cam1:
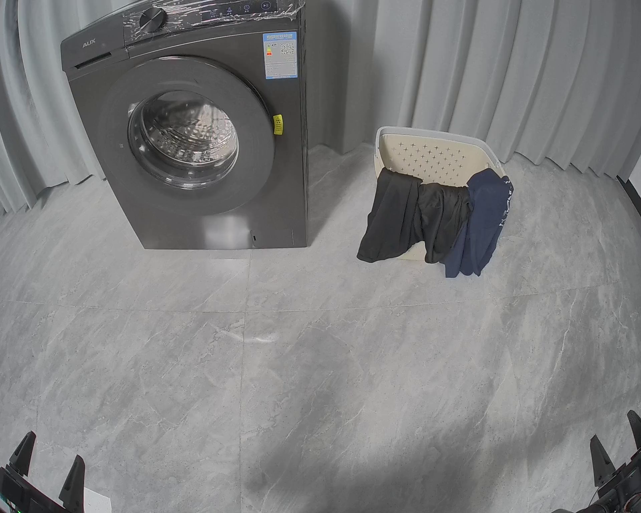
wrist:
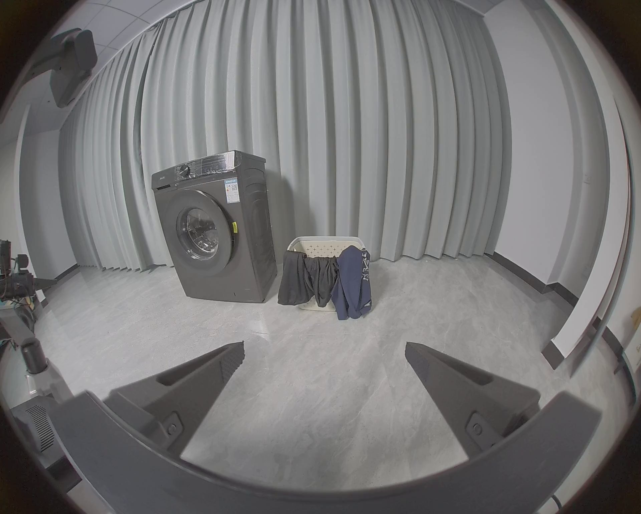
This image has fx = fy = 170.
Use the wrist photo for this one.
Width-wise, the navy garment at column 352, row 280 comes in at 15.9 cm.
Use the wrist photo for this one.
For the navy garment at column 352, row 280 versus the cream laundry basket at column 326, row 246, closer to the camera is the navy garment.
